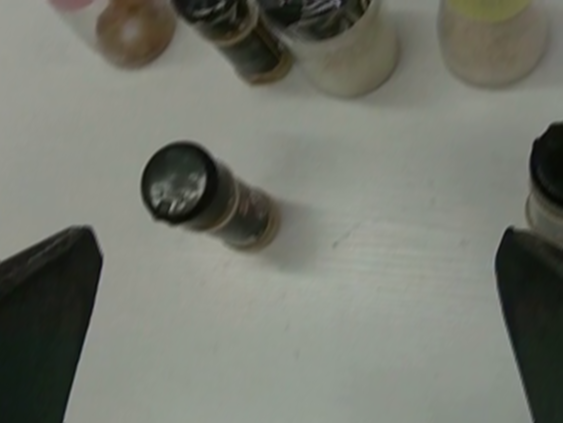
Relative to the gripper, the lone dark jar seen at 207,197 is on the left.
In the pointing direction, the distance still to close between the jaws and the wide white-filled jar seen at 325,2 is 182mm.
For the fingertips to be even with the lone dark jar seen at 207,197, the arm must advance 109mm.
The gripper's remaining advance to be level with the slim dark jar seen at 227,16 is 202mm.
